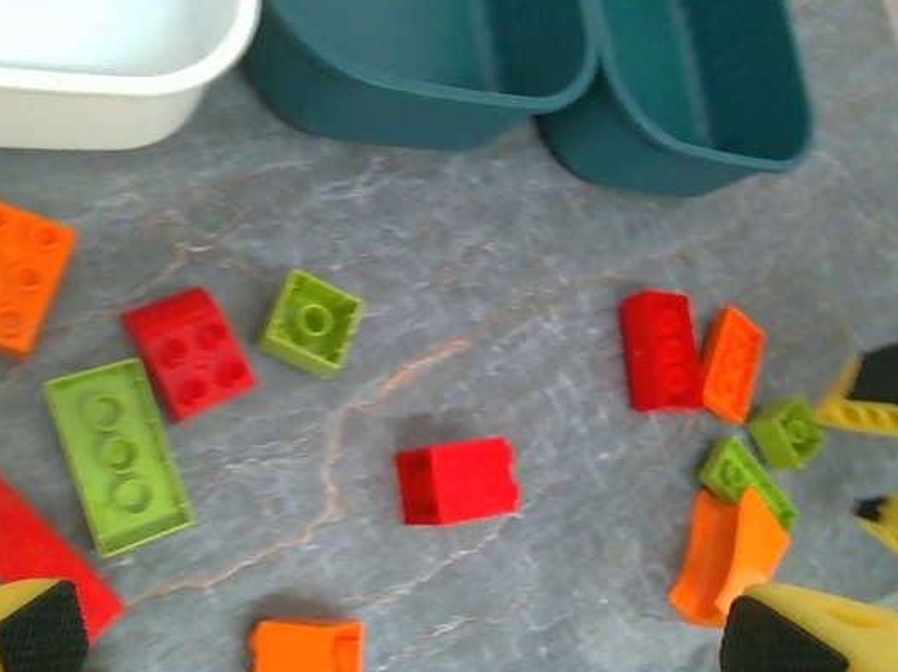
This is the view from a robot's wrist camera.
Would a left-to-right scan of this photo reach the red lego @ (449, 481) before the red block @ (195, 362)?
no
In a top-to-bottom list of what's in the photo, would the red block @ (195, 362) be placed after the red lego @ (449, 481)?
no
Poking the red block @ (195, 362) so it drifts away from the red lego @ (449, 481): right or left side, as the camera sees it?
right
Someone directly in front of the camera, looking back at it, wants to face the white tub @ (64, 52). Should they turn right or left?
right
Before grasping, the arm should get the white tub @ (64, 52) into the image centre. Should the camera yaw right or left?
left
